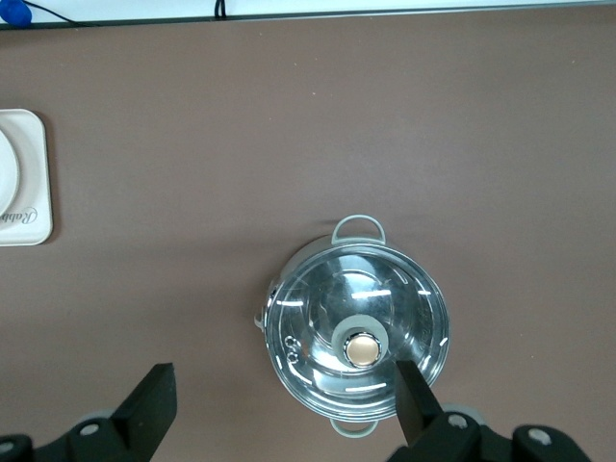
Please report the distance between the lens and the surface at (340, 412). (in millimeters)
About 503 millimeters.

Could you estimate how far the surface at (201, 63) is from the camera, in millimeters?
The depth is 589 millimeters.

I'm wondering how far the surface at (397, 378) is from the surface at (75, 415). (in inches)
The distance is about 28.4 inches.

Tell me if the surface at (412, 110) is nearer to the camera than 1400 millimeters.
yes

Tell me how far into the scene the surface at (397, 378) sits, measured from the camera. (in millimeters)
141 millimeters from the camera.

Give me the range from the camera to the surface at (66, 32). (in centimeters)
58.9 centimeters, roughly.

